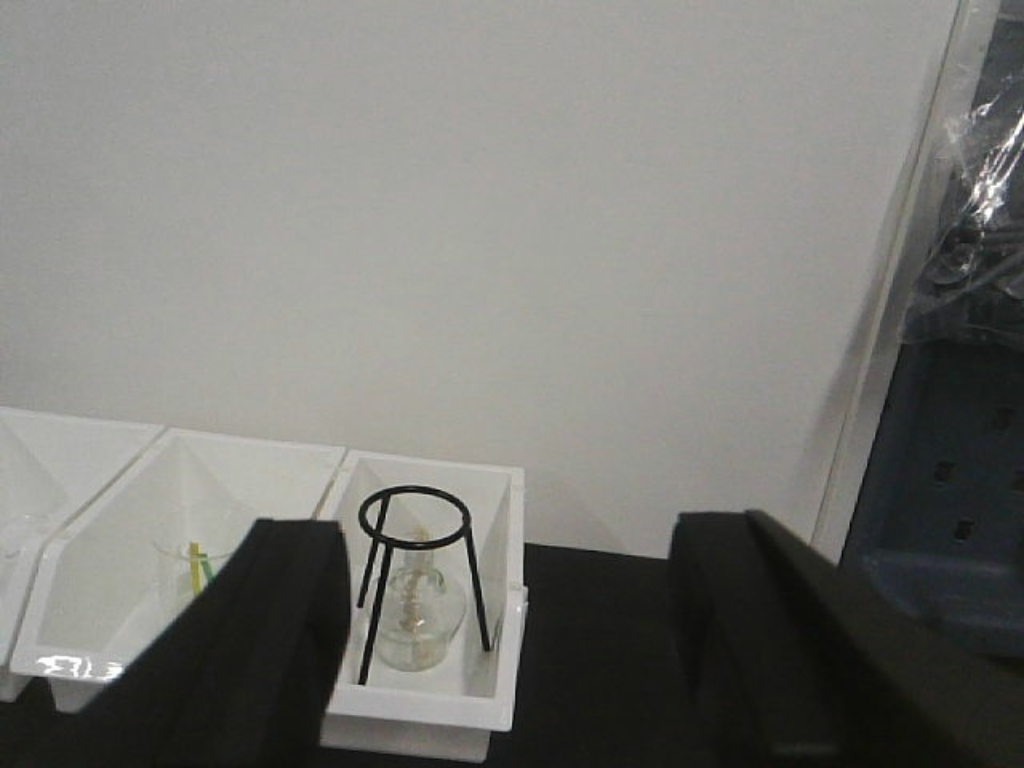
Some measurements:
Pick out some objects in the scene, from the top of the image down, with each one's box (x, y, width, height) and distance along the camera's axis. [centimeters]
- clear plastic bag: [902, 62, 122, 288], 59.3 cm
- dark blue plastic crate: [842, 342, 182, 316], 73.3 cm
- white plastic bin: [0, 408, 163, 293], 70.4 cm
- white plastic bin: [11, 429, 333, 283], 56.1 cm
- white plastic bin: [322, 451, 204, 311], 49.1 cm
- clear glass flask: [374, 550, 92, 122], 59.0 cm

